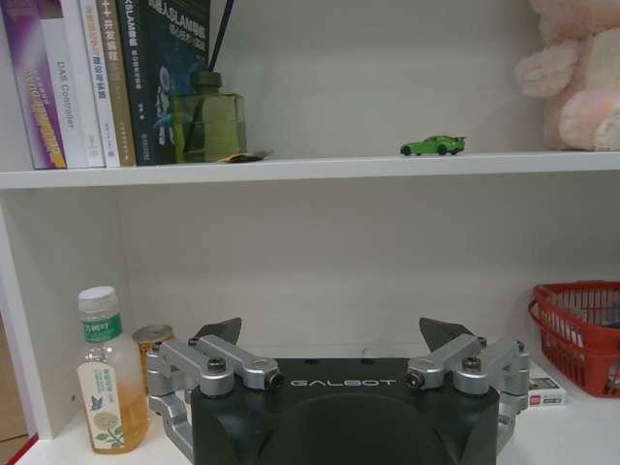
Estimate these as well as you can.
(1) Camera distance of pixel x=132, y=316 (m)?
Solution: 0.714
(2) How far is pixel x=395, y=193 from me, looking through this camera (m)?
Solution: 0.651
(3) Pixel x=368, y=149 and pixel x=140, y=442: which of them is farther from the lens?
Solution: pixel x=368, y=149
(4) What's the distance from my viewpoint to pixel x=366, y=153 (m)?
Solution: 0.637
(5) Estimate the true distance between pixel x=366, y=153 and pixel x=132, y=316. In m, please.
Solution: 0.523
(6) Find the depth of pixel x=289, y=339. In m, please.
Solution: 0.720
(7) How far off is pixel x=203, y=293 from whoever took this picture (m)?
Solution: 0.704
